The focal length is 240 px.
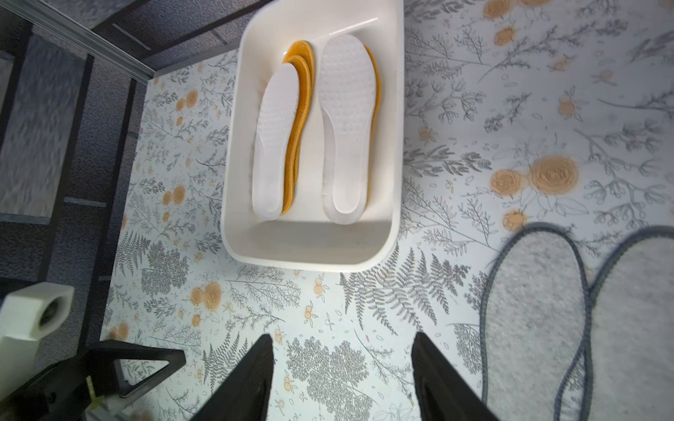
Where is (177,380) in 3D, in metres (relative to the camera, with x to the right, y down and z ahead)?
(-0.287, 0.277, 0.416)

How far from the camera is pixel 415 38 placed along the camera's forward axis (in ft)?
1.057

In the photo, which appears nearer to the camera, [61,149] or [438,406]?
[438,406]

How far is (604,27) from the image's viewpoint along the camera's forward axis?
9.46 inches

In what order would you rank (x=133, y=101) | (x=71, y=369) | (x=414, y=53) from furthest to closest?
(x=133, y=101), (x=414, y=53), (x=71, y=369)

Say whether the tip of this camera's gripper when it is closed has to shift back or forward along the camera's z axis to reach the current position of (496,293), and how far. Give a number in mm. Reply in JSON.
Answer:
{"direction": "forward", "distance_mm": 149}

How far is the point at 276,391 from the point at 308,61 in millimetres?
465

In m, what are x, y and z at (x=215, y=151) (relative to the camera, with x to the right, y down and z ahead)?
(-0.244, -0.111, 0.462)

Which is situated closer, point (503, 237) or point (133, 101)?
point (503, 237)

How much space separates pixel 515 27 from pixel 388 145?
0.615ft

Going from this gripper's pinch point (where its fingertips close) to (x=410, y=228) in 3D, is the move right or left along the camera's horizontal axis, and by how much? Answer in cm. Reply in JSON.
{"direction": "right", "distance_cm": 8.6}

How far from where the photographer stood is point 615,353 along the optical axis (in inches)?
8.00

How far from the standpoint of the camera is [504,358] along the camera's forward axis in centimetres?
23.4

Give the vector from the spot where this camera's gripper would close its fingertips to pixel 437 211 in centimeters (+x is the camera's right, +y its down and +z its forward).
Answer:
(11.5, -5.1, 18.5)

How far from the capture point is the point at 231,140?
34.0 centimetres

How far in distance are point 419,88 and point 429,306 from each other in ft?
0.839

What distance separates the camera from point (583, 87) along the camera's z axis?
240mm

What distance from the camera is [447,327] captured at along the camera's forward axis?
258 mm

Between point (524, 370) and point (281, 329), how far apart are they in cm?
28.9

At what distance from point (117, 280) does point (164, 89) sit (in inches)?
17.10

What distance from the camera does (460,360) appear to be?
0.249m

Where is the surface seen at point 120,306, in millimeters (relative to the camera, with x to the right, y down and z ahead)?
(-487, 194, 520)

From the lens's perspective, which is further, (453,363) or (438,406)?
(453,363)

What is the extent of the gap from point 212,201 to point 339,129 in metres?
0.291

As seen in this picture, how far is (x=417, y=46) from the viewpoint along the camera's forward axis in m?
0.319

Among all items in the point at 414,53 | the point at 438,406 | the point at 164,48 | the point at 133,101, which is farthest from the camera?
the point at 133,101

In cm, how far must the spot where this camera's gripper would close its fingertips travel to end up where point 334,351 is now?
24.3
